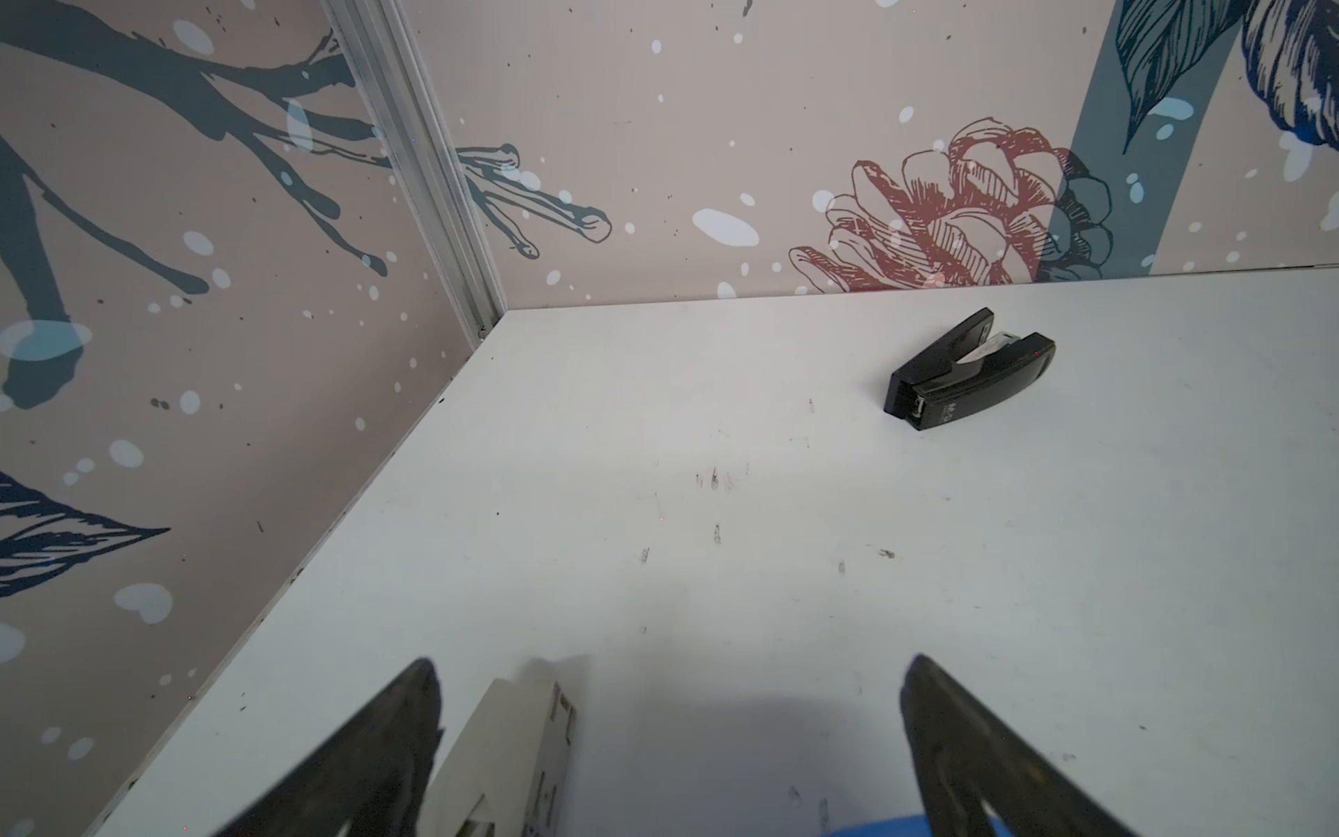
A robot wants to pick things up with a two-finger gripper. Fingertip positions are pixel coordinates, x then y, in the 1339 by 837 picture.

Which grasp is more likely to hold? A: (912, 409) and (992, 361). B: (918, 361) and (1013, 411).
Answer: B

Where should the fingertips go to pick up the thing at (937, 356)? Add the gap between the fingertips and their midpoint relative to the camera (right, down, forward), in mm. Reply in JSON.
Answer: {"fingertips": [[902, 352], [1020, 429]], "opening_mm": 90, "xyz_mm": [185, -13, 302]}

